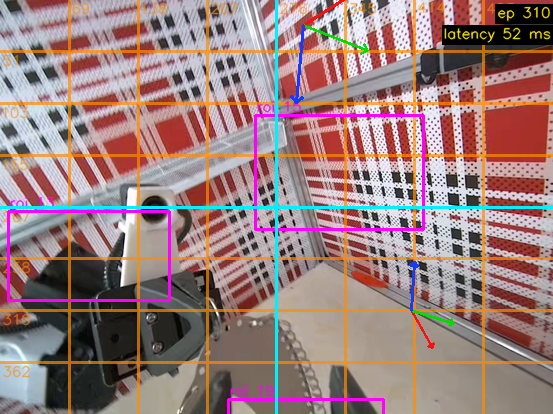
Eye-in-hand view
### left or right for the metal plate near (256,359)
Left.

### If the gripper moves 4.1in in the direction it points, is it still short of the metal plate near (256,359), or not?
No.

